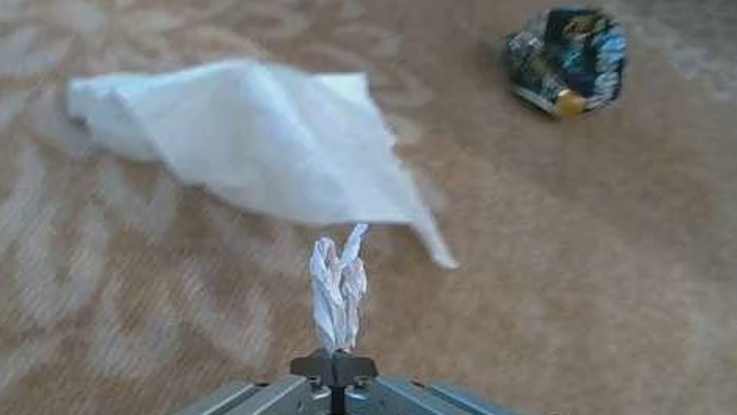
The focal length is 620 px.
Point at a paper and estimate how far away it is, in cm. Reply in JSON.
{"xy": [291, 144], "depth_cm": 26.9}
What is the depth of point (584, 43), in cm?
45.4
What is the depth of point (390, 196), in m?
0.286
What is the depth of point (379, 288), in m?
0.298
